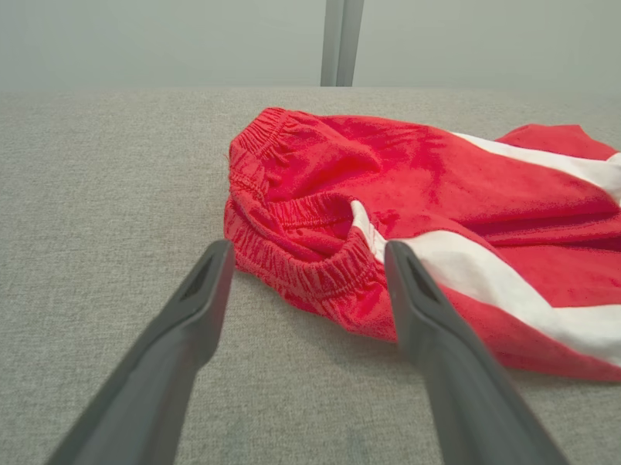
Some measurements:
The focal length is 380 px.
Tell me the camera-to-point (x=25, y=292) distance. approx. 18.4 cm
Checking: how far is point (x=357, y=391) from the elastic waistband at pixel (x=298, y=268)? approx. 6.1 cm
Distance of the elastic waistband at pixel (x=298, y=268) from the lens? approx. 15.9 cm
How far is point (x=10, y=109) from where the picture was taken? approx. 34.7 cm
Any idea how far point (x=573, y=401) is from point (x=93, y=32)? approx. 79.8 cm
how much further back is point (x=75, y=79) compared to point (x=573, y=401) approx. 49.6 cm
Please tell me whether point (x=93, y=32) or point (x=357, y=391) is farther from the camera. point (x=93, y=32)
